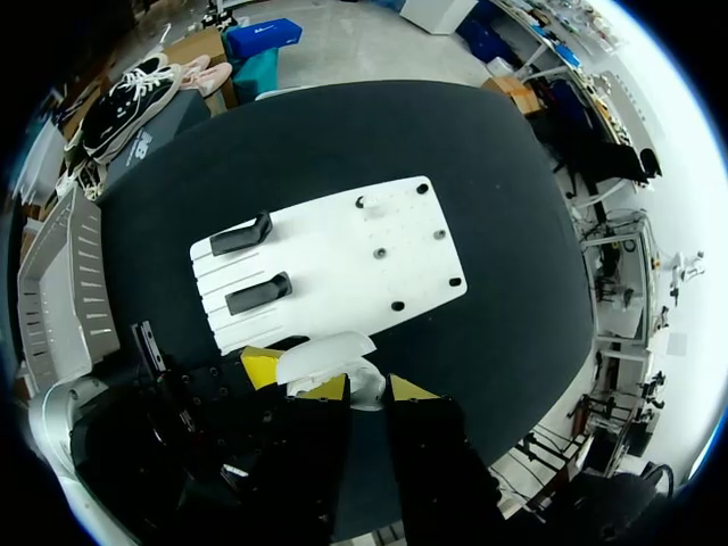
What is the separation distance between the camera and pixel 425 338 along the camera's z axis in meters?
0.280

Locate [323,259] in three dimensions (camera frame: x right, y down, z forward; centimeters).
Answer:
(-4.7, -2.7, 24.5)

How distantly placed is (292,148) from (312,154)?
26 mm

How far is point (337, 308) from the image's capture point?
0.813 feet

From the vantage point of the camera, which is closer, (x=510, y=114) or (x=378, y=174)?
(x=378, y=174)

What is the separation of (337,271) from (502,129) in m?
0.422

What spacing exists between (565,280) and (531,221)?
0.156 m

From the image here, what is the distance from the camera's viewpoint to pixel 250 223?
0.758 ft

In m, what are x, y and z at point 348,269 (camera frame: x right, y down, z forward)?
(-0.021, -0.017, 0.252)

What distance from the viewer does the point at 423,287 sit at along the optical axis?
273 millimetres

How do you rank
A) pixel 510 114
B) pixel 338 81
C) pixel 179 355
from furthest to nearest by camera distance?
pixel 338 81
pixel 510 114
pixel 179 355

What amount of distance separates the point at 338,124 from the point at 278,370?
0.979 feet

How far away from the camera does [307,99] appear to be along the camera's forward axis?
252mm

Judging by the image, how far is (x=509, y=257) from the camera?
32.0 cm

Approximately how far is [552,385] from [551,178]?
0.443 metres

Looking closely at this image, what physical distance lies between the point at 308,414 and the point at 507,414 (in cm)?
40.4

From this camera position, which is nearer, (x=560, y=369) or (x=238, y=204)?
(x=238, y=204)

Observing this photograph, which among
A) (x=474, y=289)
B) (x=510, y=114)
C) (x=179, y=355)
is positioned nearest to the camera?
(x=179, y=355)

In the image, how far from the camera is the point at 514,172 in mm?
337

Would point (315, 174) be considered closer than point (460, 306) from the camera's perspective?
Yes

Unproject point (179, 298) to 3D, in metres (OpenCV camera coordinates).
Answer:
(-0.216, 0.015, 0.211)

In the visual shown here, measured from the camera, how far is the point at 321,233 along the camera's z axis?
0.246 meters

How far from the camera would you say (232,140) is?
0.746 feet
